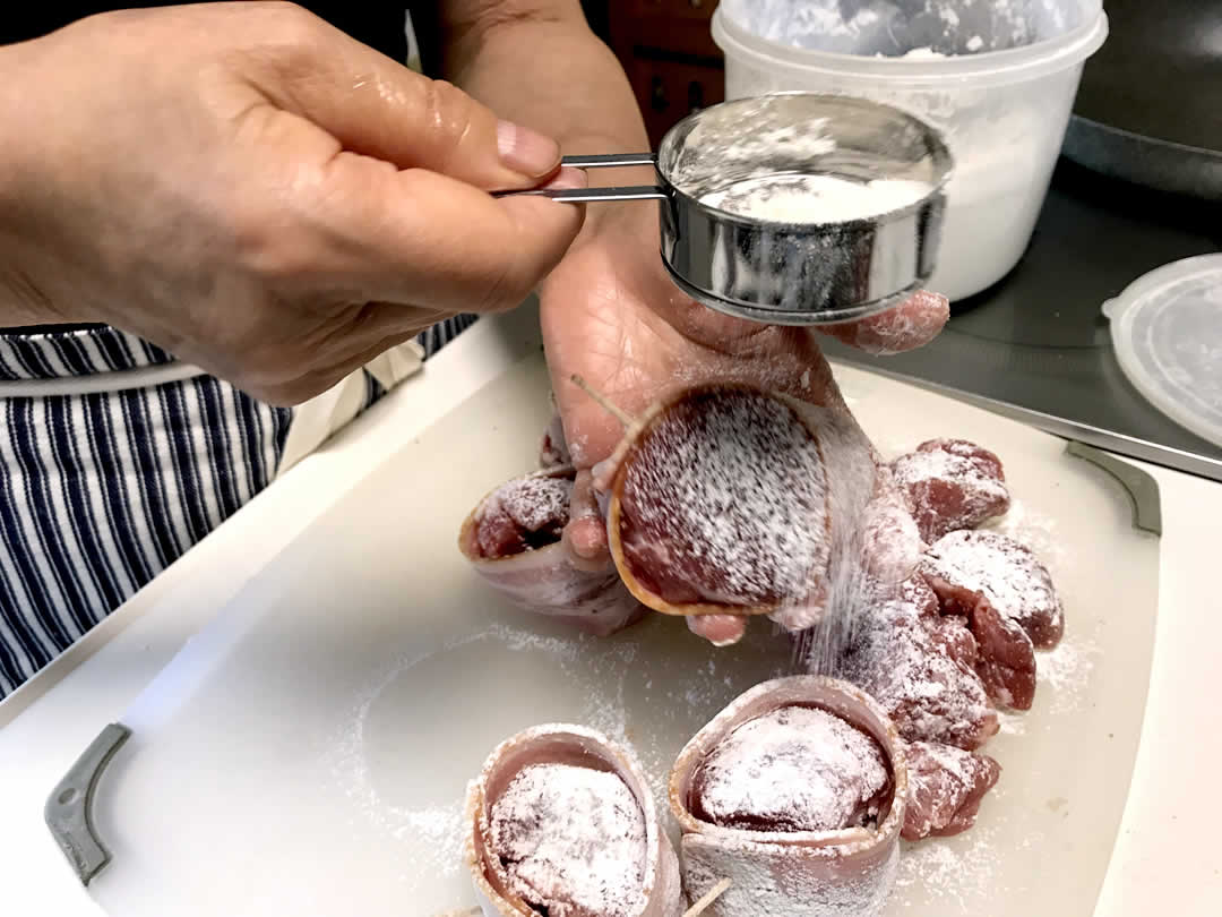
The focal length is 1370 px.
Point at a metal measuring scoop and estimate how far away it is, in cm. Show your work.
Location: (789, 247)
Opposite edges: (506, 193), (938, 214)
Apparent size = √((938 - 506)² + (214 - 193)²) = 433 px
True size ≈ 11.9 cm
Depth = focal length · true size / apparent size = 1370 · 11.9 / 433 = 37.7 cm
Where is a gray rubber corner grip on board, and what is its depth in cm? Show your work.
Location: (79, 805)
Opposite edges: (80, 883), (111, 722)
Apparent size = √((111 - 80)² + (883 - 722)²) = 164 px
True size ≈ 5.2 cm
Depth = focal length · true size / apparent size = 1370 · 5.2 / 164 = 43.4 cm
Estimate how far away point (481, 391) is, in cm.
59.6
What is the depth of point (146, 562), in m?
0.550
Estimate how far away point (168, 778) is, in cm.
46.1
